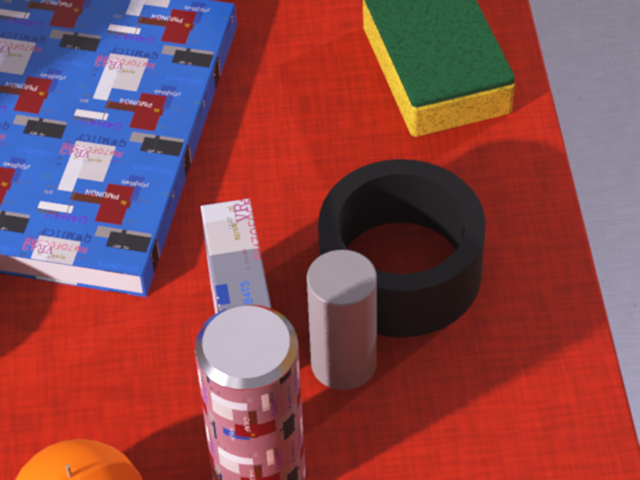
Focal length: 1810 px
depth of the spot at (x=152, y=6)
1234 millimetres
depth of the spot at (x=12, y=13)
1234 millimetres
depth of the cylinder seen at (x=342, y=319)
1008 millimetres
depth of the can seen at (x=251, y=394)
917 millimetres
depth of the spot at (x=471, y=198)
1091 millimetres
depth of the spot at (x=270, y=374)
915 millimetres
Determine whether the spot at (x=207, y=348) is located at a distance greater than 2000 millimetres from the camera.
No
